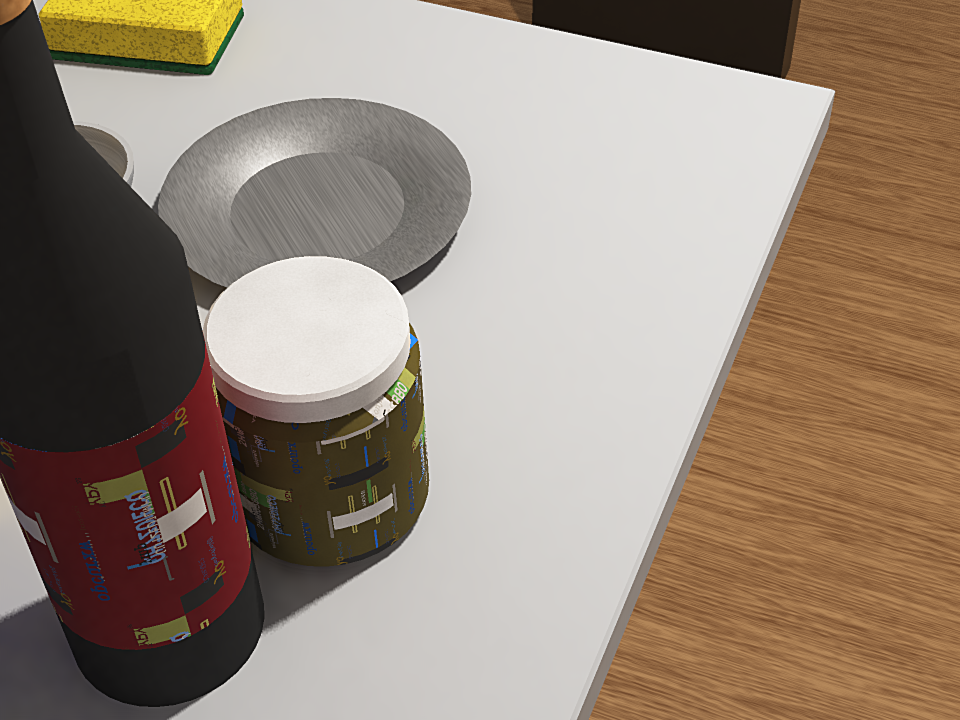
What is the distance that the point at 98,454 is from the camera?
0.44 m

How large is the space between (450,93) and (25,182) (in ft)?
1.46

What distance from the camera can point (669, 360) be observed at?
2.193 feet

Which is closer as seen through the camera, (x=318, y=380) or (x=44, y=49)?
(x=44, y=49)

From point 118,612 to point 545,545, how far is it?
0.590ft

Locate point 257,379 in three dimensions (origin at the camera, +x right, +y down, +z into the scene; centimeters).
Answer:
(-8.0, 0.7, 52.4)

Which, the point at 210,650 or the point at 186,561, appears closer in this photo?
the point at 186,561

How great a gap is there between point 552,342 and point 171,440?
0.850 ft

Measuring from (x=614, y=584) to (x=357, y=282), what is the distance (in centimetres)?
15.9

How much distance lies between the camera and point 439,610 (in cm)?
57.6

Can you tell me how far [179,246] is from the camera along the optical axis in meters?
0.45

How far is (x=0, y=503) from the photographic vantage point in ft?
2.03

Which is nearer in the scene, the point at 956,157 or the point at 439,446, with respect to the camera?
the point at 439,446

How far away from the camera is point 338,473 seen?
1.787 feet

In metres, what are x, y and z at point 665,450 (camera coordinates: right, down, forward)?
(0.081, 0.039, 0.631)

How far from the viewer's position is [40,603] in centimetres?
58.3

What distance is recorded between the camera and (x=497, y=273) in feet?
2.33
